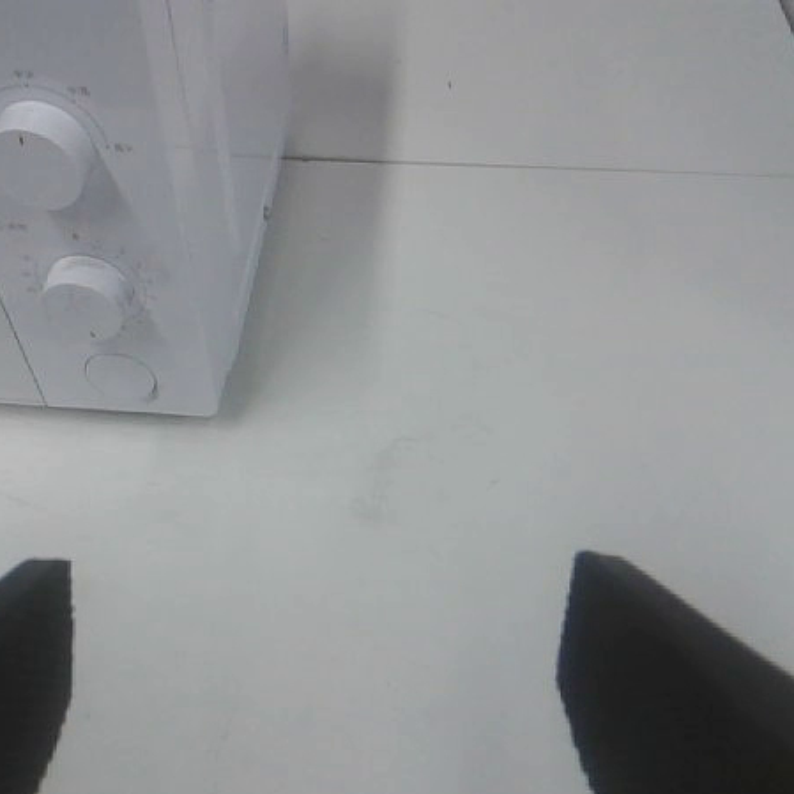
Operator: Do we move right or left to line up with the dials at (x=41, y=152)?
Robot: Left.
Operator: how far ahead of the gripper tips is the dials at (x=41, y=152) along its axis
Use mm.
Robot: 224 millimeters.
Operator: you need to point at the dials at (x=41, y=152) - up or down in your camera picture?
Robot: Up.
